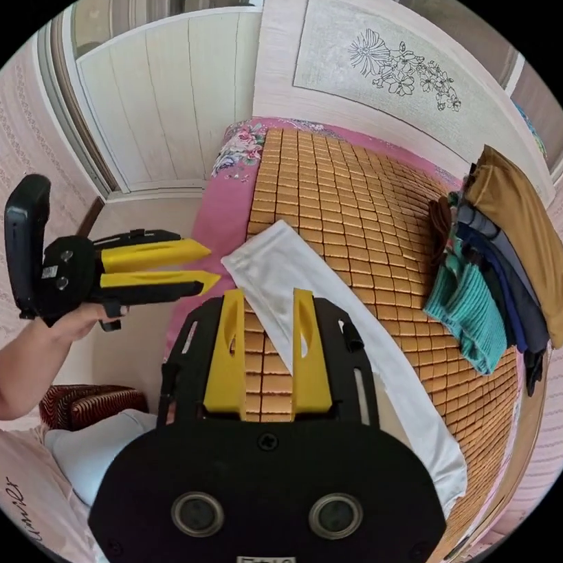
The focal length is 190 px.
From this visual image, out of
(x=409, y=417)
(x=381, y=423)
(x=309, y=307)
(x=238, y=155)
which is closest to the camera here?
(x=381, y=423)

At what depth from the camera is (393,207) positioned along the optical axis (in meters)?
0.334

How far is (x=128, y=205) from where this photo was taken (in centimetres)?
79.8

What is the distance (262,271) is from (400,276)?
0.209m

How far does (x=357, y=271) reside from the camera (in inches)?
10.10

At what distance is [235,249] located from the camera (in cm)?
24.4

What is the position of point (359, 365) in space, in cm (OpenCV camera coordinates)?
(3.2, 3.3, 7.0)

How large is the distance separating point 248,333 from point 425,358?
0.255 m

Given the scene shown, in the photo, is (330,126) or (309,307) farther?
(330,126)

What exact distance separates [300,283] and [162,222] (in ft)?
2.847

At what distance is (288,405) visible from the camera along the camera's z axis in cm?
17.7

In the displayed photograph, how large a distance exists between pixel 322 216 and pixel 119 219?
1.052 metres

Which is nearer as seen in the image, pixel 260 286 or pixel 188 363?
pixel 188 363

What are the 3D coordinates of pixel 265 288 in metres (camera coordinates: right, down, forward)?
(-0.019, 0.008, 0.224)

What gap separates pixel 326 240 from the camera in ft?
0.881

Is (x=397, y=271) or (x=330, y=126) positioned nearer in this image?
(x=397, y=271)

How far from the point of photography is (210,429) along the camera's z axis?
0.043 metres

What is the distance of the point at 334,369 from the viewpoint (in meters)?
0.069

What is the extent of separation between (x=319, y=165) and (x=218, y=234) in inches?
9.84

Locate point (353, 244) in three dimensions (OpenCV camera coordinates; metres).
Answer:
(0.108, -0.055, 0.274)

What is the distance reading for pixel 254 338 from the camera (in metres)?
0.201

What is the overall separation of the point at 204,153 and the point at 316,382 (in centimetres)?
90.4

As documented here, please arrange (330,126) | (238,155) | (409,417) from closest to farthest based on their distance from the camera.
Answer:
(409,417) → (238,155) → (330,126)
